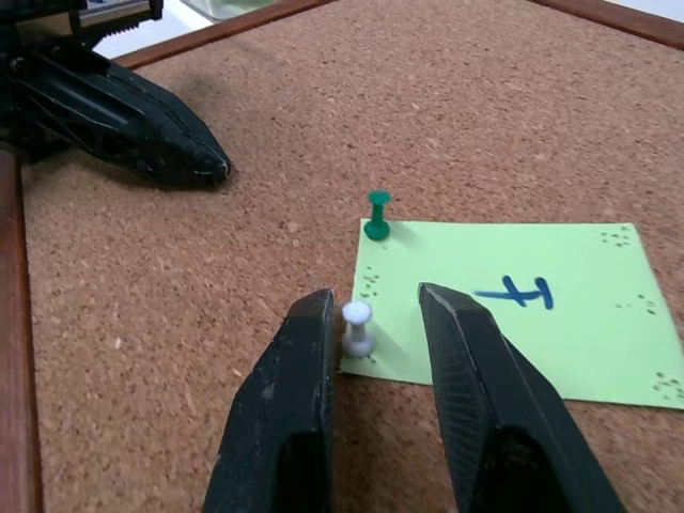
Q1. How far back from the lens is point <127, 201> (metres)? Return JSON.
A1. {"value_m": 0.147}

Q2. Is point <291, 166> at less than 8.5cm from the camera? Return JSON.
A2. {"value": false}

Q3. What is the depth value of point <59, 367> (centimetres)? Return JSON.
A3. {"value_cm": 10.8}

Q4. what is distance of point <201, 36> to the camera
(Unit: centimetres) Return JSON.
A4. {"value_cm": 23.2}

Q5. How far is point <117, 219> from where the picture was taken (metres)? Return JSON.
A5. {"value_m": 0.142}

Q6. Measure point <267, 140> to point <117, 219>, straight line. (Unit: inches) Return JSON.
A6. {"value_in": 2.4}

